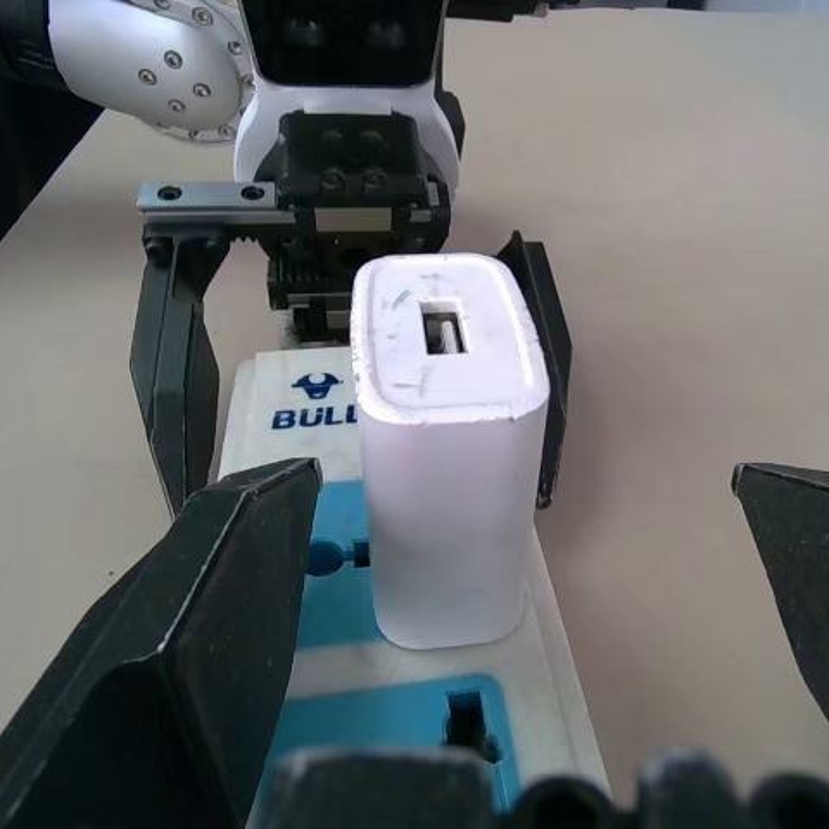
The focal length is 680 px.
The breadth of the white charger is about 2.4 cm.
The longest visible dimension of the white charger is 6.2 cm.
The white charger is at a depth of 9.0 cm.
